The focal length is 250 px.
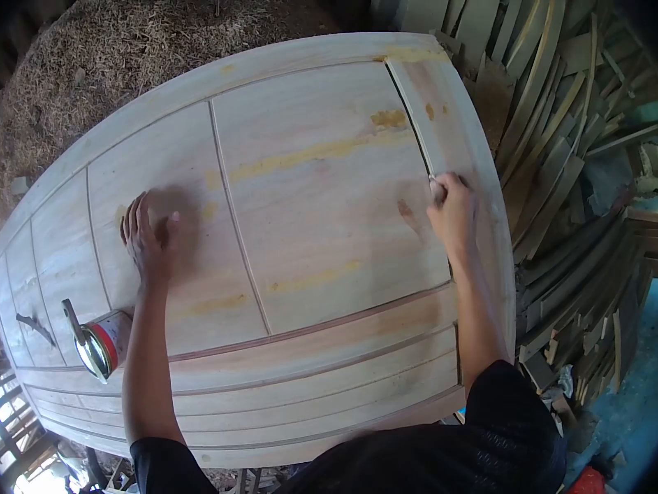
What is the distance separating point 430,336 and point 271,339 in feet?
0.992

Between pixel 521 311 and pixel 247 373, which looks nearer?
pixel 247 373

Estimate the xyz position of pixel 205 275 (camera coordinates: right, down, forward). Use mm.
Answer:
(-207, 47, 388)

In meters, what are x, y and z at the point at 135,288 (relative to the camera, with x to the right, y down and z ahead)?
(-0.374, 0.078, 0.377)

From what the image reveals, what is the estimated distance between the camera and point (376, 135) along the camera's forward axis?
40.7 centimetres

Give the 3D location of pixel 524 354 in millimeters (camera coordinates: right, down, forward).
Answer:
(1356, 721, 1230)

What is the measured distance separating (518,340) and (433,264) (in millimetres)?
1569

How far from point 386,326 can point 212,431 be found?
17.88 inches

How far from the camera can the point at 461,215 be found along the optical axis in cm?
34.7

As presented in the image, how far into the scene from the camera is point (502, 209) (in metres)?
0.433

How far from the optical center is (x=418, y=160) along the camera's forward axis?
416 mm

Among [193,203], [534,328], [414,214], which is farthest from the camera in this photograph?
[534,328]

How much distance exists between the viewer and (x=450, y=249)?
0.357 metres

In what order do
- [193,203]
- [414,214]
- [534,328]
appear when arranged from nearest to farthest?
[193,203] < [414,214] < [534,328]

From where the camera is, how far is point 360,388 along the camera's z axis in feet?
1.414

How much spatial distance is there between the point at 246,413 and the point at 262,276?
0.296m

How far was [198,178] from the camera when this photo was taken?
0.377 m

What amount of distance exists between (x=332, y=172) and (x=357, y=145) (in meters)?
0.066

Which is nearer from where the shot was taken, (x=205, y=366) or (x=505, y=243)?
(x=205, y=366)

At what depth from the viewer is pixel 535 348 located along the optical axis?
1267 millimetres

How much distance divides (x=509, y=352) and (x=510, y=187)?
966 millimetres

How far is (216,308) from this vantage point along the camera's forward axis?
0.392 meters

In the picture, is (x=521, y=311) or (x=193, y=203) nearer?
(x=193, y=203)
